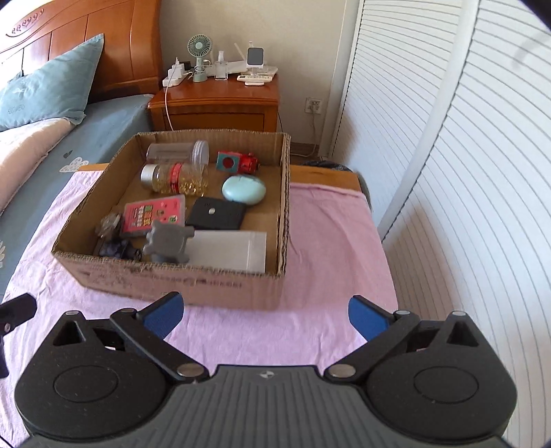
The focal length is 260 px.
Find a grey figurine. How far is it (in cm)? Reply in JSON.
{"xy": [169, 241], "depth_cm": 22.3}
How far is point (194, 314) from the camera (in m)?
0.260
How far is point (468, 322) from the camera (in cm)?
6.7
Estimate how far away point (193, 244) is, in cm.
25.3
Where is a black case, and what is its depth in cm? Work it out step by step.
Pixel: (217, 214)
Endpoints: (190, 211), (243, 220)
Size in pixels = √((243 - 190)² + (220 - 211)²) = 54 px
Real size ≈ 6.9 cm
Distance = focal length × real size / size in pixels = 260 × 6.9 / 54 = 33.2 cm
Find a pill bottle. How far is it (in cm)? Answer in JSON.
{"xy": [176, 177], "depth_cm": 31.8}
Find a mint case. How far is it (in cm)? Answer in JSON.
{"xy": [243, 189], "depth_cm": 33.3}
